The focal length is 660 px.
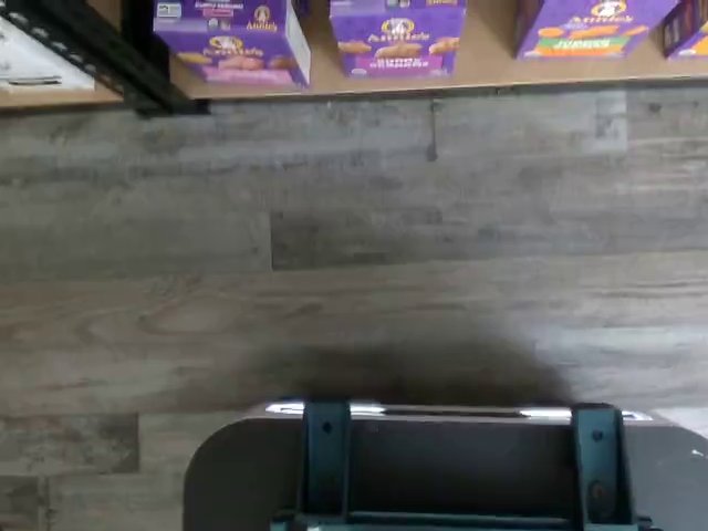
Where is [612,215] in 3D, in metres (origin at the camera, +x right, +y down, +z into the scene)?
(0.342, -0.086, 0.921)

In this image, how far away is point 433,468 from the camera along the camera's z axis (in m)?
0.605

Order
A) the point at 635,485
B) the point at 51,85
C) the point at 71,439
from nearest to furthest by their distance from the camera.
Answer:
the point at 635,485 < the point at 51,85 < the point at 71,439

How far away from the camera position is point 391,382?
933 millimetres

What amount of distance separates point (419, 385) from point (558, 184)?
1.112ft

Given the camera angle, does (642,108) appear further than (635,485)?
Yes

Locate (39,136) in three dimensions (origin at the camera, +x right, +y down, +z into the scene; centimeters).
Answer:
(-47.4, -20.6, 98.3)

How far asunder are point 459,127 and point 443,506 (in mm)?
540

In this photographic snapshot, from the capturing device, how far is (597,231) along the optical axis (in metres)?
0.921

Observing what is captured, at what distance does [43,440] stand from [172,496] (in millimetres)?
203

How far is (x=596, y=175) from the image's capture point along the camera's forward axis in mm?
925

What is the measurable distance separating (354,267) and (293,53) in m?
0.313

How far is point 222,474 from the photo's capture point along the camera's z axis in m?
0.621

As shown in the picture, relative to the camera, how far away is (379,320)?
0.937 metres

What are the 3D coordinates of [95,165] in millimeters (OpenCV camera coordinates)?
(-389, -163, 975)

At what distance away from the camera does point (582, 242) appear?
922mm

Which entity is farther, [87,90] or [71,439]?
[71,439]

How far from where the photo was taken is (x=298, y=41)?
77.6 cm

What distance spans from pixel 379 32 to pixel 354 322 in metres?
0.394

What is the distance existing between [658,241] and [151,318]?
2.354 ft

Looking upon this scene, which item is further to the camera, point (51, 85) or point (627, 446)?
point (51, 85)

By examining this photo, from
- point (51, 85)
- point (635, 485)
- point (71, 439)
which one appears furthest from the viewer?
point (71, 439)

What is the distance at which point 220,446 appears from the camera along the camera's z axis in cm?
62.1
